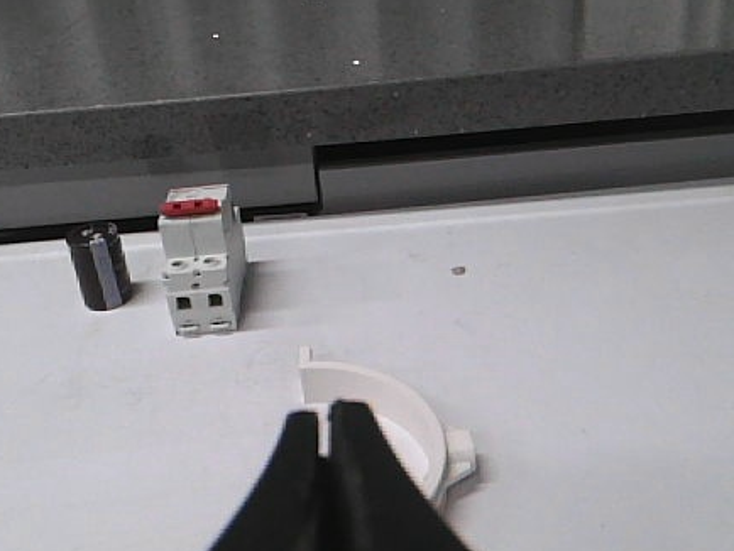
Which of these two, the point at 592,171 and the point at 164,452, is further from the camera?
the point at 592,171

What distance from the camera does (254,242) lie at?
55.3 cm

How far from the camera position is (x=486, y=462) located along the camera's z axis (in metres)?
0.365

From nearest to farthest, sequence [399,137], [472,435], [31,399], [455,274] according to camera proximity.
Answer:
[472,435], [31,399], [455,274], [399,137]

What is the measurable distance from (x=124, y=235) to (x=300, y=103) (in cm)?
16.0

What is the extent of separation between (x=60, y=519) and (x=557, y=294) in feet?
0.918

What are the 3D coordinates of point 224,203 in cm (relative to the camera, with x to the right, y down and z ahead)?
(-7.9, -4.0, 45.5)

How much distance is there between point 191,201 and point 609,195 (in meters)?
0.287

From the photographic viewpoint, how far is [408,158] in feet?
1.857

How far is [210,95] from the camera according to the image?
1.721 feet

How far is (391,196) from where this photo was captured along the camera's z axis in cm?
57.9

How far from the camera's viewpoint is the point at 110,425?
1.324 feet

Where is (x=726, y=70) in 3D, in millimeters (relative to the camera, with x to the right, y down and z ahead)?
(219, -126, 522)

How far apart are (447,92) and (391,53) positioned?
71 millimetres

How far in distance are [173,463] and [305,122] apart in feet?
0.801

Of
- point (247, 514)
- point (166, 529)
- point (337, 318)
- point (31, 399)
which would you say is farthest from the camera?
point (337, 318)

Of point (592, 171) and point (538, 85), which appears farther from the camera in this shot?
point (592, 171)

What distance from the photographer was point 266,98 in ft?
1.712

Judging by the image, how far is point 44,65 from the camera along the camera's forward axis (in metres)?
0.622

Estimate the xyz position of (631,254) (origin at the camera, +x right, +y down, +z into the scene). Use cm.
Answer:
(15.6, -1.3, 50.3)

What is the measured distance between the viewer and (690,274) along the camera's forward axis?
1.576 ft

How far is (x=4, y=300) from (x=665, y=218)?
0.419 meters

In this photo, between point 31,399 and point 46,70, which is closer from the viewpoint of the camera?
point 31,399
